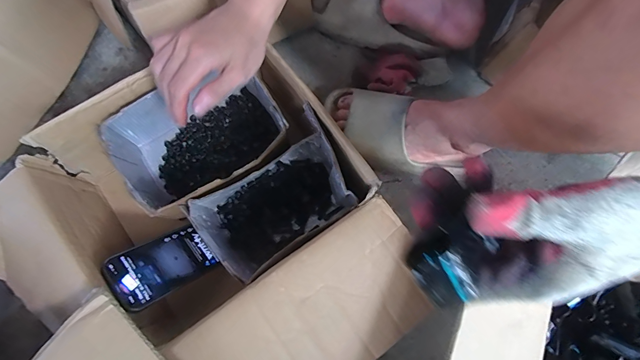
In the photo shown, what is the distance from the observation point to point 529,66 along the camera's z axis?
9.80 inches

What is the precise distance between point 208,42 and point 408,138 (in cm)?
28.5

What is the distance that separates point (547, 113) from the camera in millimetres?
239

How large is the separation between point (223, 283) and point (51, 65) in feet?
1.443

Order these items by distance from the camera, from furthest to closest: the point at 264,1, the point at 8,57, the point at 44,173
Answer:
the point at 8,57 → the point at 44,173 → the point at 264,1

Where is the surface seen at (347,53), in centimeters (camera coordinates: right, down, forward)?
(4.9, -22.4, 59.7)

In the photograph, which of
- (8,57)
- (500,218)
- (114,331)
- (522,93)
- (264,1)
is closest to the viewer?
(500,218)

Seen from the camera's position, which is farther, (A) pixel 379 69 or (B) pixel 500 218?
(A) pixel 379 69

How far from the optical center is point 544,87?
22.9 centimetres

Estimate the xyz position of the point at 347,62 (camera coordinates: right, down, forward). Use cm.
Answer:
(4.9, -20.8, 59.4)

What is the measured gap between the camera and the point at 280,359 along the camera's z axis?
33.8 centimetres

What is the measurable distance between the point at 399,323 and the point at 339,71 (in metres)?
0.417

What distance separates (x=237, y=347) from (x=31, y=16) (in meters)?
0.555

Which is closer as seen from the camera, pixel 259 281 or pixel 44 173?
pixel 259 281

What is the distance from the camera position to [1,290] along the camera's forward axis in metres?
0.473

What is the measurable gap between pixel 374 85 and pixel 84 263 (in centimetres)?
44.8

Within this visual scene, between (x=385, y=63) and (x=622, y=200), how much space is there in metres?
0.415

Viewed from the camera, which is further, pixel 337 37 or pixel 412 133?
pixel 337 37

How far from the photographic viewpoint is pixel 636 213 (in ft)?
0.588

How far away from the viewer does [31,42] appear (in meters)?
0.502

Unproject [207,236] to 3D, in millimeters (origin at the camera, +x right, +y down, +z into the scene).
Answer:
(-139, 70, 413)

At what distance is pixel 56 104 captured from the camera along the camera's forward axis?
548 millimetres

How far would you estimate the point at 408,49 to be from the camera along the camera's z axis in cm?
55.2
